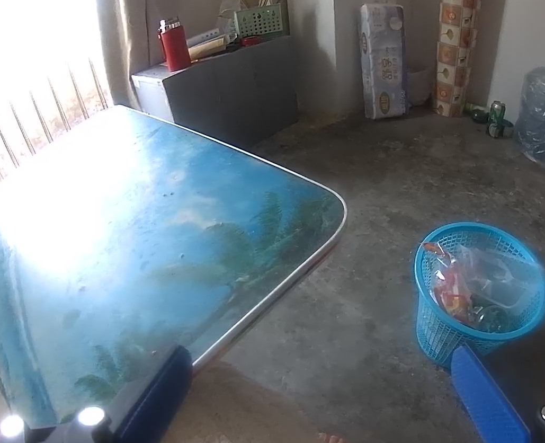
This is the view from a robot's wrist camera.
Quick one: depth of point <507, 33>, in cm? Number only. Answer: 101
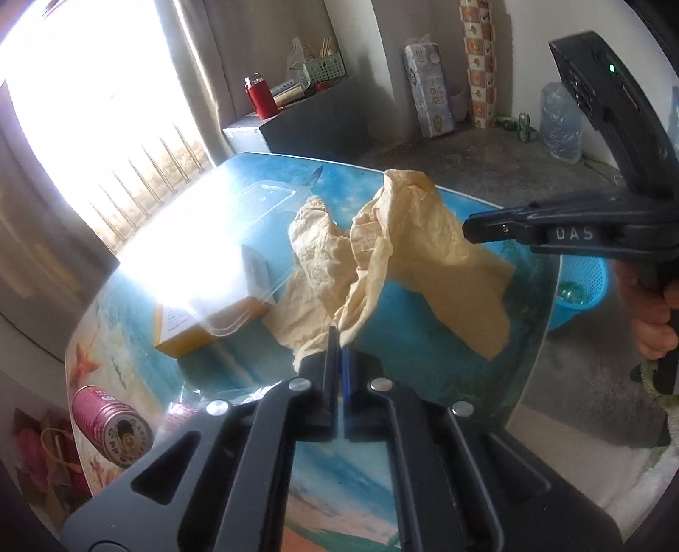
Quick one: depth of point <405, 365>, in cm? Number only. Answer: 16
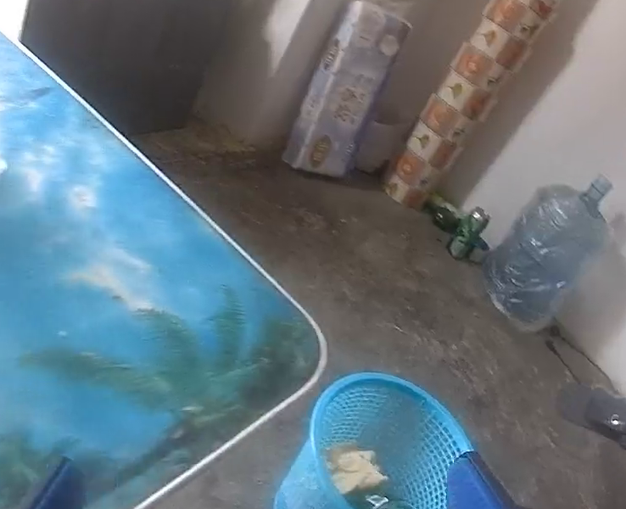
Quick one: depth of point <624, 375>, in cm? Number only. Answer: 150
